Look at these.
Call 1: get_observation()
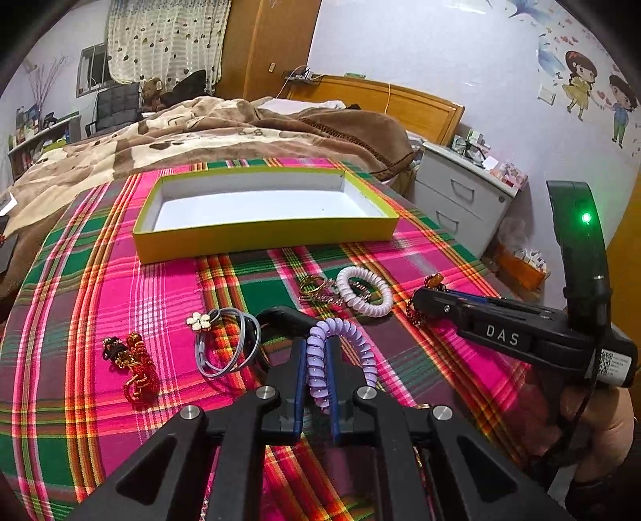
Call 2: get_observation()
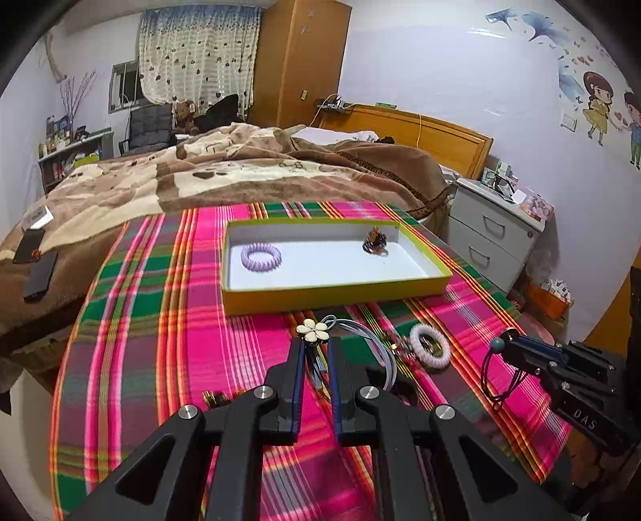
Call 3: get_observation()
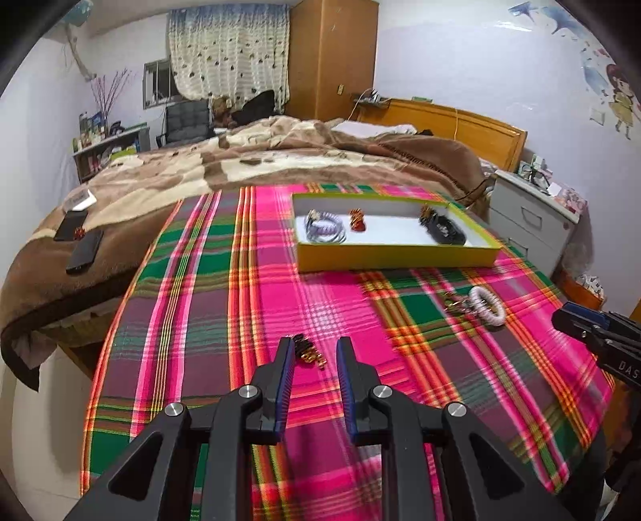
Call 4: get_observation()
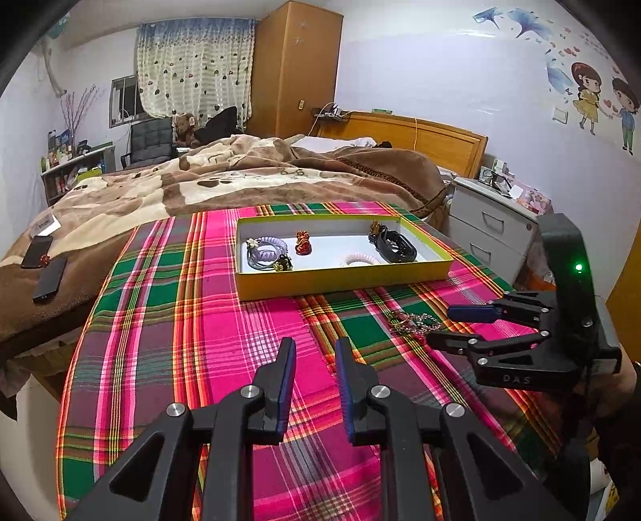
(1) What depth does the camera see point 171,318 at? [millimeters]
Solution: 213 millimeters
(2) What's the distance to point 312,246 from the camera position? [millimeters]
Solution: 354 millimeters
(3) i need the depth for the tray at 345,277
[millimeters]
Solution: 263 millimeters
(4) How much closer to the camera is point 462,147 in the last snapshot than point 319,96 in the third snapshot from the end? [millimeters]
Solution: 667 millimeters
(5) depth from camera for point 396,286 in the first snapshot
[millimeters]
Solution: 230 millimeters
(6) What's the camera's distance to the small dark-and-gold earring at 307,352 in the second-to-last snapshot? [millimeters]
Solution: 172 millimeters
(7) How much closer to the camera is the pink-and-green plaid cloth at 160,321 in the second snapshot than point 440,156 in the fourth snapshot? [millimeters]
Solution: 960 millimeters
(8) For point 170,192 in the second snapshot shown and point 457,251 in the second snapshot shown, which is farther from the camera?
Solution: point 457,251 in the second snapshot shown
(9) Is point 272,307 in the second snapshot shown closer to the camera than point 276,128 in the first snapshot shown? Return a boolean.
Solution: true
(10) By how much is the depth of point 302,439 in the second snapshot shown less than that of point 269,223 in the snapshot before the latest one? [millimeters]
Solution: 186 millimeters
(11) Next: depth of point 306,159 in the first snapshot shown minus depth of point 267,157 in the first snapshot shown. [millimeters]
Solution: -168 millimeters
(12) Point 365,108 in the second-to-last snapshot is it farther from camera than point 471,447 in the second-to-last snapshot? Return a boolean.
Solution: true
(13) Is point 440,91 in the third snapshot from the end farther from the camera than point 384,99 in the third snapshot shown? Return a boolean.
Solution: false
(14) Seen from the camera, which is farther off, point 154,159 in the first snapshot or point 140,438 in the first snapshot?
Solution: point 154,159 in the first snapshot
